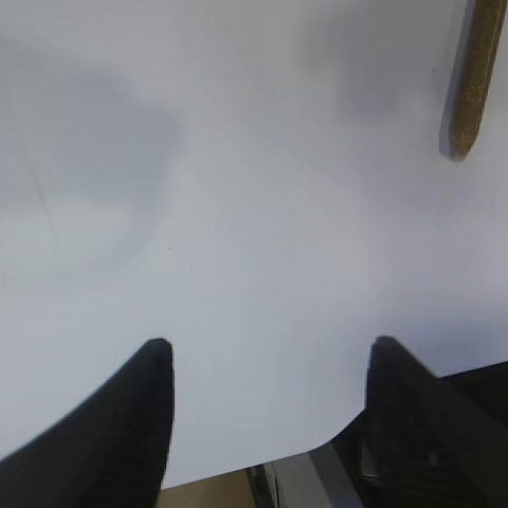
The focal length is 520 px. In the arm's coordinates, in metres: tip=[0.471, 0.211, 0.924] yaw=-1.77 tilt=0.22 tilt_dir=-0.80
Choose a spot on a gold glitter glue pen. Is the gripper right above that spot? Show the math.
Gold glitter glue pen: at (475, 79)
Going straight down, the gripper lands at: (229, 242)
Gap right in the picture ≈ 0.125 m
Gap up in the picture ≈ 0.083 m
Picture right, in the arm's axes = (cos(yaw), sin(yaw)) = (cos(-1.77), sin(-1.77)) = (-0.198, -0.980)
Picture up, in the arm's axes = (-sin(yaw), cos(yaw)) = (0.980, -0.198)
Move = gap right × picture right + gap up × picture up = 0.125 × (-0.198, -0.980) + 0.083 × (0.980, -0.198) = (0.057, -0.139) m
Goal = tip + move = (0.471, 0.211) + (0.057, -0.139) = (0.528, 0.072) m
Distance to move = √(0.057² + (-0.139)²) = 0.150 m
Lined up (within 0.02 m)? 0.150 ≥ 0.02, so no
